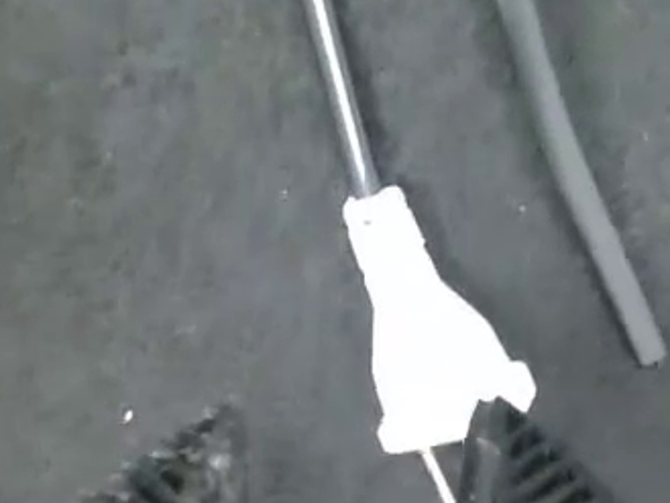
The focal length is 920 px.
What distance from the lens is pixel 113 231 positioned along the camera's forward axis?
5.74 inches

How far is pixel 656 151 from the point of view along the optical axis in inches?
5.64

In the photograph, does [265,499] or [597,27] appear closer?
[597,27]

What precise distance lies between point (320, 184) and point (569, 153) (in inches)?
1.49

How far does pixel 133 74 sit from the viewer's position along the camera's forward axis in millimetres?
139

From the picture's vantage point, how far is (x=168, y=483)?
4.30 inches

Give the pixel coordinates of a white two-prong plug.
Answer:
[424,345]

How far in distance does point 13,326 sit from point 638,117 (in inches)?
4.09

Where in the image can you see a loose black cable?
[546,98]

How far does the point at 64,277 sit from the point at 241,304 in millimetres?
29

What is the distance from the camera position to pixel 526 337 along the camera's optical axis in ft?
0.499

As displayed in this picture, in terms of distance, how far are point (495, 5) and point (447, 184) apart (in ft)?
0.088

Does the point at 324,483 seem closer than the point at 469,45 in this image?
No

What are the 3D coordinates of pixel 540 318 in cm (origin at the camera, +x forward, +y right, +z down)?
(15.1, 3.4, 1.1)

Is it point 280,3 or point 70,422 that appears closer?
point 280,3

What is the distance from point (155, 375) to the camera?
0.504 ft

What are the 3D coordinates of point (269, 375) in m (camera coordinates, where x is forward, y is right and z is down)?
(0.154, -0.011, 0.021)

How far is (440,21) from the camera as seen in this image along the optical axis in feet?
0.449

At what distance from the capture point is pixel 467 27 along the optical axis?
0.137m
